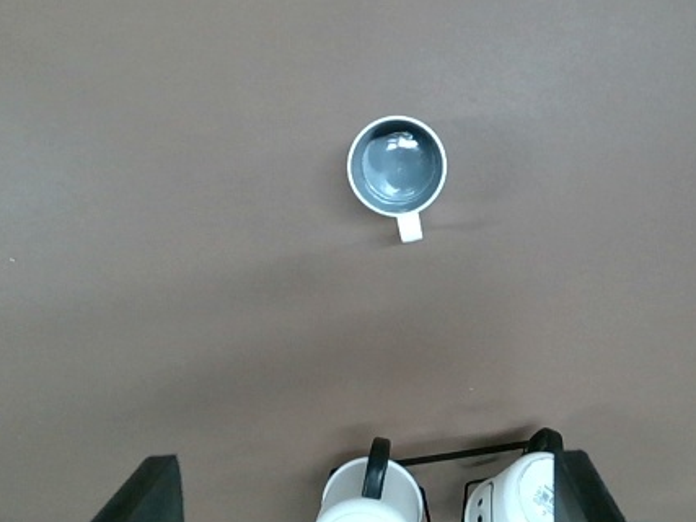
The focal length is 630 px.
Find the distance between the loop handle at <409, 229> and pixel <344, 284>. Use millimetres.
105
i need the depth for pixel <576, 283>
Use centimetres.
59.8
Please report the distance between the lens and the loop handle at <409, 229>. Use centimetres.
55.6
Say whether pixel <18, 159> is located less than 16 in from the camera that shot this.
no
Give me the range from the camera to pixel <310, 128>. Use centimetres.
60.4
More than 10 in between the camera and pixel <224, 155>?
yes
